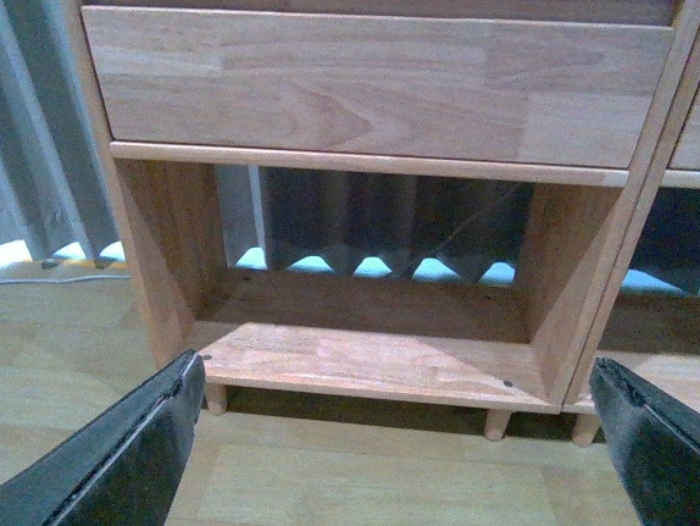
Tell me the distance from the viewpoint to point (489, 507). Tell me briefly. Roughly 66.4cm.
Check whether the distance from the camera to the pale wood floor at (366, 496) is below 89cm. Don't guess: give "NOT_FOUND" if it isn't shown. yes
